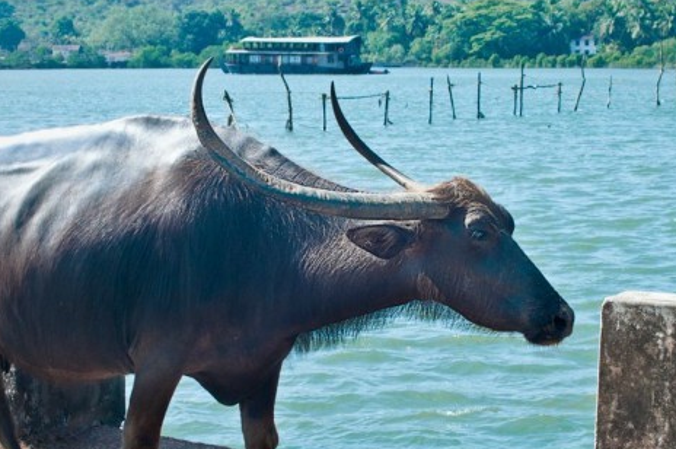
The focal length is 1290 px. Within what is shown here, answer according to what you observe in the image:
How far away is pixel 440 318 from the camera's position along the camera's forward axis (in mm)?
5571

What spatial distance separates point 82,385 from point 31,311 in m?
1.54

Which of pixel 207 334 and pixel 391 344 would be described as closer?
pixel 207 334

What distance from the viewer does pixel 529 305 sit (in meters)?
5.17

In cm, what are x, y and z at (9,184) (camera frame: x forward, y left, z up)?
(602, 151, 18)

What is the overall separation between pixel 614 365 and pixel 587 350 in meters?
10.5

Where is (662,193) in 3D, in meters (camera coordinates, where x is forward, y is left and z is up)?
(35.79, -9.06, 0.88)

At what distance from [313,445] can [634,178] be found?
29.2m

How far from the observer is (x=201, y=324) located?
5.42 m

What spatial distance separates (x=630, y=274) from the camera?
21873 millimetres

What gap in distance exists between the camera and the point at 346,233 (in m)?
5.32

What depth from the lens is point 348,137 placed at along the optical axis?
5635mm

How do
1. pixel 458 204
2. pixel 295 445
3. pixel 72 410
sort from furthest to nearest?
pixel 295 445 → pixel 72 410 → pixel 458 204

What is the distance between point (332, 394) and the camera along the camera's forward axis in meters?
14.3

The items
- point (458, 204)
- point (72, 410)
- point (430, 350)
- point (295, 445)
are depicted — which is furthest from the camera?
point (430, 350)

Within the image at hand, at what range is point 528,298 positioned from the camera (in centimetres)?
518

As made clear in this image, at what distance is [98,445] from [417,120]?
68949mm

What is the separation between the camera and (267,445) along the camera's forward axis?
226 inches

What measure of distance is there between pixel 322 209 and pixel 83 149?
1.37 meters

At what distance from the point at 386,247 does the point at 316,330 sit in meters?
0.57

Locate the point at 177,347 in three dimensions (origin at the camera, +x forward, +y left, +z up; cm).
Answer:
(544, 68, -52)

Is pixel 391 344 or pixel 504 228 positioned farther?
pixel 391 344

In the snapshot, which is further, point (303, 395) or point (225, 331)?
point (303, 395)
